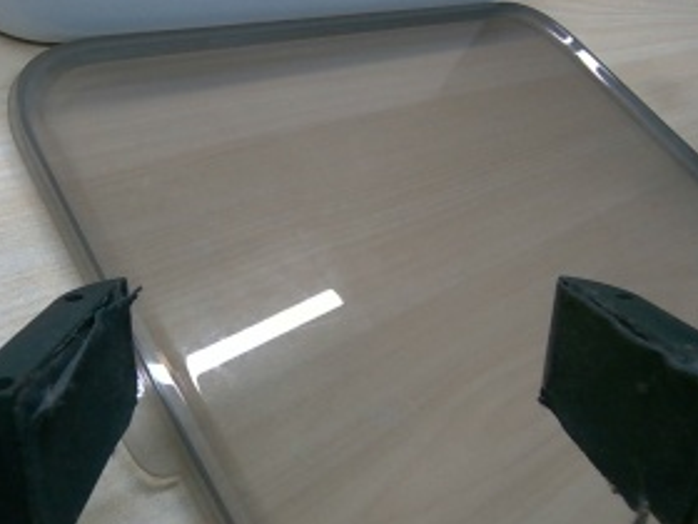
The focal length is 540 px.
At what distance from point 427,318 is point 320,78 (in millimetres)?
115

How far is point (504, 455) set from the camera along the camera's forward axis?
0.17 m

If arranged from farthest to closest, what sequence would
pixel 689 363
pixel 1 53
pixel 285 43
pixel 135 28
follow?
pixel 285 43 > pixel 135 28 > pixel 1 53 > pixel 689 363

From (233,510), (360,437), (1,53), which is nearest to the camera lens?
(233,510)

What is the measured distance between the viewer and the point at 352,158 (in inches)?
8.34

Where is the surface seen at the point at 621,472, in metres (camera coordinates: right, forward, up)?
(0.039, 0.080, -0.030)

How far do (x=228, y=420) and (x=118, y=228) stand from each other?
6.5cm

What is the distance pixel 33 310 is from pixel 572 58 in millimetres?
335

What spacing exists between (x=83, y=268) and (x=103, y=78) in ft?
0.25

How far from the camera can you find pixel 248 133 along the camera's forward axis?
0.644ft

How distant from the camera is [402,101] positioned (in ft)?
0.81

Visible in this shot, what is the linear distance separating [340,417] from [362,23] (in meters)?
0.20

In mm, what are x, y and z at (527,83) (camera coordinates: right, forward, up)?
(96, 305, 97)

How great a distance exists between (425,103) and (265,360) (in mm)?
155

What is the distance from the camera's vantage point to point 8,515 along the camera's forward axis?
6.0 cm

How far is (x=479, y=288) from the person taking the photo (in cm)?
20.1

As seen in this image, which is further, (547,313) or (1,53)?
(547,313)

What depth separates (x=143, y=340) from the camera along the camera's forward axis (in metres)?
0.14

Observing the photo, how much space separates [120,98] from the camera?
18.0cm

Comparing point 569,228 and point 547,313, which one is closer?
point 547,313

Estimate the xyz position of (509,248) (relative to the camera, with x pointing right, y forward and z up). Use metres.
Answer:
(0.063, 0.221, 0.005)

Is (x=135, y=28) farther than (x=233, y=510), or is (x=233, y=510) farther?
(x=135, y=28)

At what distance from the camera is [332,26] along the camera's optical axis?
253 mm
